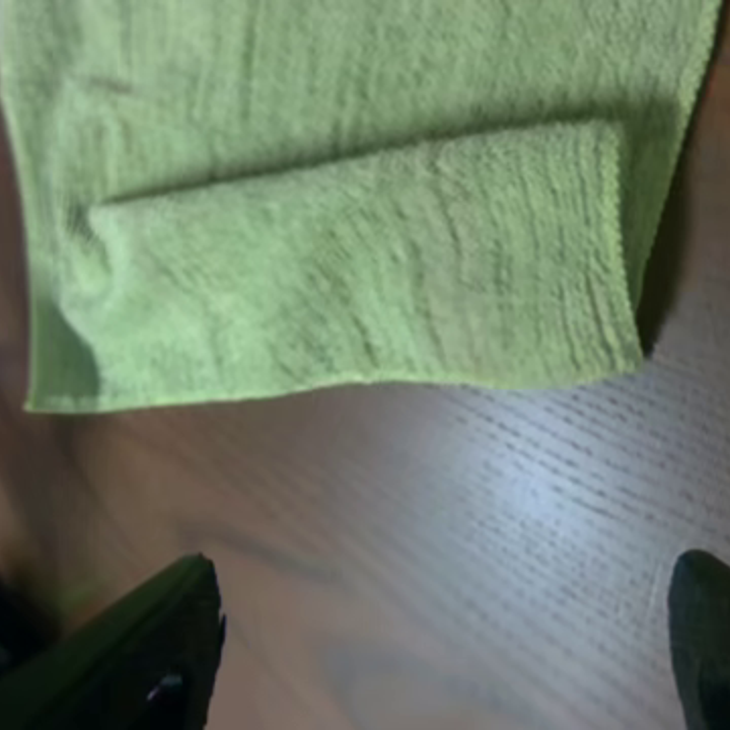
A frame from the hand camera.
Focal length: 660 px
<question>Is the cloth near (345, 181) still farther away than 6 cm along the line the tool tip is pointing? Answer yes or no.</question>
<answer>Yes.</answer>
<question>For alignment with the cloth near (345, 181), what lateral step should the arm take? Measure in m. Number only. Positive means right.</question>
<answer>-0.027</answer>
